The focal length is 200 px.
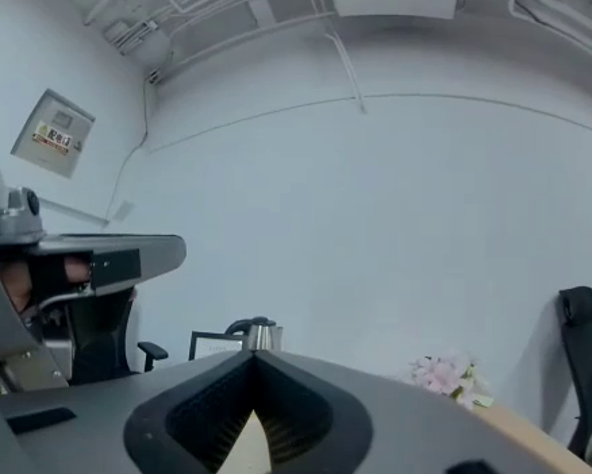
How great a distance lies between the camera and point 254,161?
1107 mm

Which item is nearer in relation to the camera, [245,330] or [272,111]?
[245,330]

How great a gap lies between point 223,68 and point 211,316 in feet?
6.615

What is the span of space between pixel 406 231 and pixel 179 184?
1.326 metres

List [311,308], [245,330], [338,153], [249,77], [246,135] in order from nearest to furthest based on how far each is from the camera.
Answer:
1. [245,330]
2. [311,308]
3. [338,153]
4. [246,135]
5. [249,77]

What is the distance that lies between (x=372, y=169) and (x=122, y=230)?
5.757ft

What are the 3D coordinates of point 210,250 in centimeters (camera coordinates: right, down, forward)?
(-45.3, 6.8, 101.8)

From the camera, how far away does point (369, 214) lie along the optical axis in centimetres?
89.6

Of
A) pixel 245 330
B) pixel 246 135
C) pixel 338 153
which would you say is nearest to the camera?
pixel 245 330

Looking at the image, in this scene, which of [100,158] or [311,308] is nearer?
[311,308]

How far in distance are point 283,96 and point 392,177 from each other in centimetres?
85.5

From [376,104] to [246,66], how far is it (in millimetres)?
1112

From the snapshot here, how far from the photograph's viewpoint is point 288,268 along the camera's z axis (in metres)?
0.906

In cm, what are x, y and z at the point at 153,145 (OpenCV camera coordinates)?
(-118.3, -83.4, 142.5)

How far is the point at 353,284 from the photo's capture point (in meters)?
0.832

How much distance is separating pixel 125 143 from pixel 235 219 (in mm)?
1378

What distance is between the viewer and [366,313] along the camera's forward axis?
2.592ft

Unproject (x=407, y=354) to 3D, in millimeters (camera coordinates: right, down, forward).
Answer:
(458, 444, 712)

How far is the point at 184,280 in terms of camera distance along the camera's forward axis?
3.300ft

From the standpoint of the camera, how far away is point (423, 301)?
755 millimetres

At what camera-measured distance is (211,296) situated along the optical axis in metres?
0.946

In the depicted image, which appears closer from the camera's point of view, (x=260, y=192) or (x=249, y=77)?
(x=260, y=192)

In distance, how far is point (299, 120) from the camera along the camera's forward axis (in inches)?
43.97
